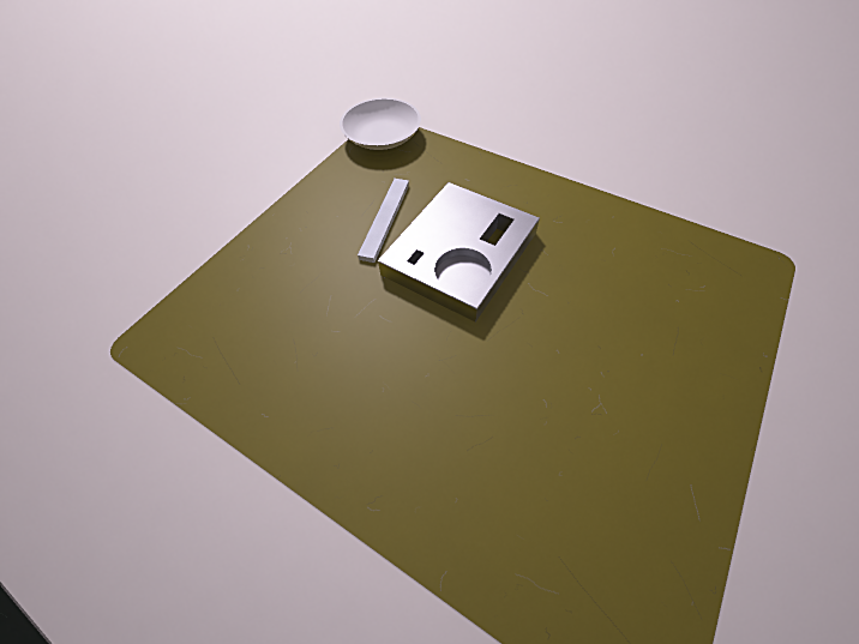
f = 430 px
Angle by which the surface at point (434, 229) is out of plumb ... 90 deg
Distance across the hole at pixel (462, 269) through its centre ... 2 inches
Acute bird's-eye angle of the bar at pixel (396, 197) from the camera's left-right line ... 75 deg
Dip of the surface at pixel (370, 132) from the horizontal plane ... 0 deg
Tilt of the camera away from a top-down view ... 33 deg
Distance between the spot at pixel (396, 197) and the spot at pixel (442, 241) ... 3 inches
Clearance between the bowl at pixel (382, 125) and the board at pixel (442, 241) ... 3 inches
